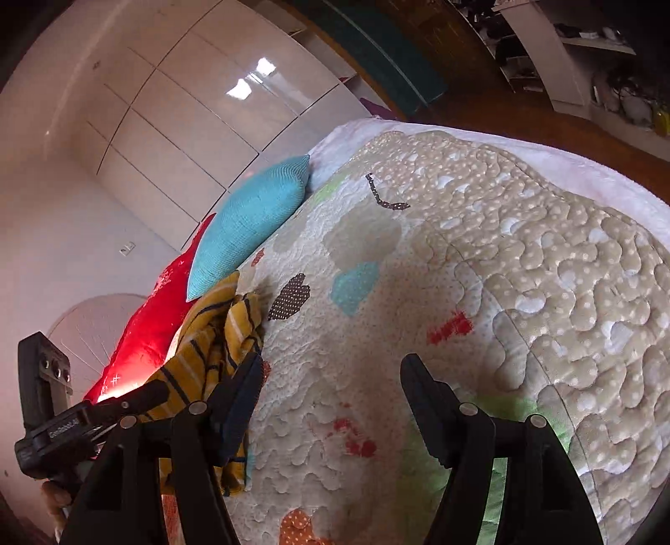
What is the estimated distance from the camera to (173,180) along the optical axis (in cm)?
182.0

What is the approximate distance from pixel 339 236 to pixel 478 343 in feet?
0.703

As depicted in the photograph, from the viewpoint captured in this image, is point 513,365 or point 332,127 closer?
point 513,365

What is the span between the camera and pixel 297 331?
9.77 inches

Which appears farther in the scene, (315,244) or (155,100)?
(155,100)

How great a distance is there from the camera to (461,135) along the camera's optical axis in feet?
0.701

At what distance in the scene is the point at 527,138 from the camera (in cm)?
85.7

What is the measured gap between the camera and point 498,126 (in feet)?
3.558

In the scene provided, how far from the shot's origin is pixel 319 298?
0.820 feet

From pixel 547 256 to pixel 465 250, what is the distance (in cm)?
5.6

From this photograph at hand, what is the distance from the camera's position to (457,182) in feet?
0.615

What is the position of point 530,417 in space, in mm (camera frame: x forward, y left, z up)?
(60, -69, -44)

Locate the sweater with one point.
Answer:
(209,348)

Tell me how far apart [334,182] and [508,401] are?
1.327ft

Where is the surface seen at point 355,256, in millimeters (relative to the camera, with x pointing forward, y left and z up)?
(246, -24, 31)

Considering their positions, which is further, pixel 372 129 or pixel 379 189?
pixel 372 129

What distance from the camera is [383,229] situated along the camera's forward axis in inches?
9.26

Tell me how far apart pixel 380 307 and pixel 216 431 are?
13.7 centimetres
